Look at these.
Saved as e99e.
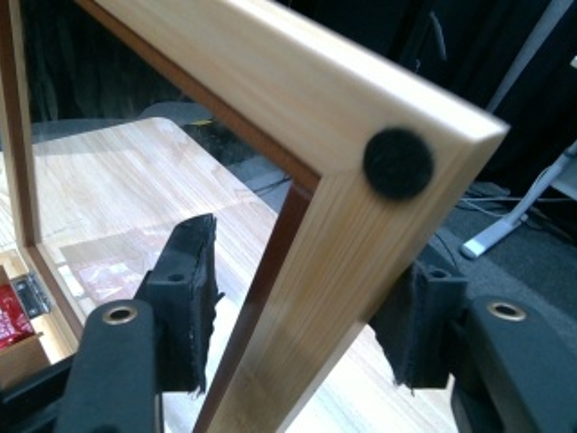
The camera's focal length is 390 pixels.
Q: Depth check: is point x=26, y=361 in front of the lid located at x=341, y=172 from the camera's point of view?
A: nope
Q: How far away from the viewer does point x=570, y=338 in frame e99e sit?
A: approx. 141 centimetres
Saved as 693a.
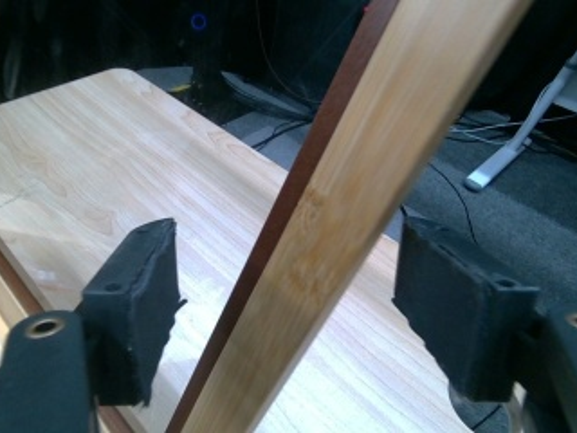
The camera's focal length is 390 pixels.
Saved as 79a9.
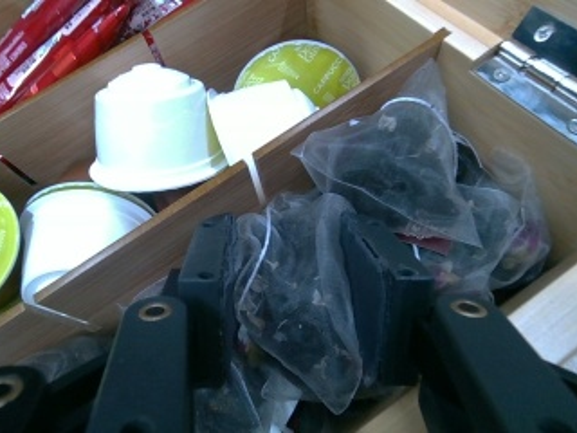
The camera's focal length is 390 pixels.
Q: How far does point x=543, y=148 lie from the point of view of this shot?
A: approx. 11 centimetres
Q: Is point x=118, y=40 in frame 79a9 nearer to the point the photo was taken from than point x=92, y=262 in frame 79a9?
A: nope
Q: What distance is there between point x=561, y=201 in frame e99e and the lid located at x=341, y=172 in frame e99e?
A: approx. 210 centimetres
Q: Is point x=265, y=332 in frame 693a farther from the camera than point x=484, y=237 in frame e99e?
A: nope
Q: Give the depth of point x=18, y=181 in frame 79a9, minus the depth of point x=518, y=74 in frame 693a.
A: -162 centimetres
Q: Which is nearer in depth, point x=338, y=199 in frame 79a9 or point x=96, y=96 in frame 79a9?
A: point x=338, y=199 in frame 79a9
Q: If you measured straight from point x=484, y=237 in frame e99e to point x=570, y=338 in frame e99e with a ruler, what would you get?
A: approx. 44 centimetres
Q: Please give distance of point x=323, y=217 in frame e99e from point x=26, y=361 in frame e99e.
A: approx. 26 centimetres
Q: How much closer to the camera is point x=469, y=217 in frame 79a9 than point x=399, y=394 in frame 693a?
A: 17 centimetres
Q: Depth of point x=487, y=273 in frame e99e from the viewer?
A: approx. 155 centimetres
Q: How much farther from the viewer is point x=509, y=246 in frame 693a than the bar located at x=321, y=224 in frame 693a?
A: approx. 126 centimetres
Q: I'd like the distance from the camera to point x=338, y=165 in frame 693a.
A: approx. 9 centimetres
